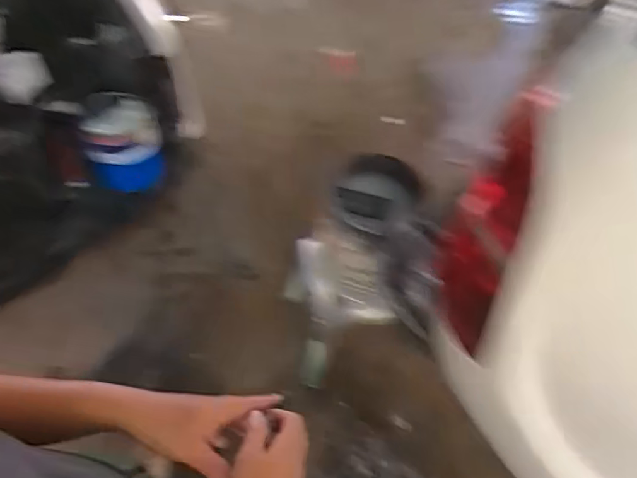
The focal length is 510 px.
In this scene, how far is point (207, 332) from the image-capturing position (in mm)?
1759

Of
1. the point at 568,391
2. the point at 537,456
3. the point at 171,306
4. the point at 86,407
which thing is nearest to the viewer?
the point at 86,407

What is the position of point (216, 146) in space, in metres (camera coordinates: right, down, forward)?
(-0.412, -0.371, 2.030)

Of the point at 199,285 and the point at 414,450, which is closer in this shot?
the point at 414,450

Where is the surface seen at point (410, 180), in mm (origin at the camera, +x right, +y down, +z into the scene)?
(230, -146, 1265)

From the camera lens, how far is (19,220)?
131.6cm

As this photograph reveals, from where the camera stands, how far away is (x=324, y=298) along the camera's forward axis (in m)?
1.30

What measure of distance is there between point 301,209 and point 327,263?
0.71 meters

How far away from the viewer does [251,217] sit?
195.2cm

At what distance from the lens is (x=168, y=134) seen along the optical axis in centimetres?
153.5

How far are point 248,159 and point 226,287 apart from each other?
0.54 meters

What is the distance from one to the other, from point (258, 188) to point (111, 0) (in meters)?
0.81

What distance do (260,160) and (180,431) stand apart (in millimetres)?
1618

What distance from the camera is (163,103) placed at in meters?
1.49

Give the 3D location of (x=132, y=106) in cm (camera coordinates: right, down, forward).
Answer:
(-48.2, -34.2, 130.6)

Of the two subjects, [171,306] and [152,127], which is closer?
[152,127]

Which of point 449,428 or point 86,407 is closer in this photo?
point 86,407

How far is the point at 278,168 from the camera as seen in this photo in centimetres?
202.0

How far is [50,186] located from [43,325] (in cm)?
60.4

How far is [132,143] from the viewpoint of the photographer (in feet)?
4.15

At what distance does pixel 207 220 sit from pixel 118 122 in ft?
2.19

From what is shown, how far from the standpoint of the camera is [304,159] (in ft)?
6.78

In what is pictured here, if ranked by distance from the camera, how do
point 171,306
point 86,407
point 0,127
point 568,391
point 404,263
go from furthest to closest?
1. point 171,306
2. point 0,127
3. point 404,263
4. point 568,391
5. point 86,407
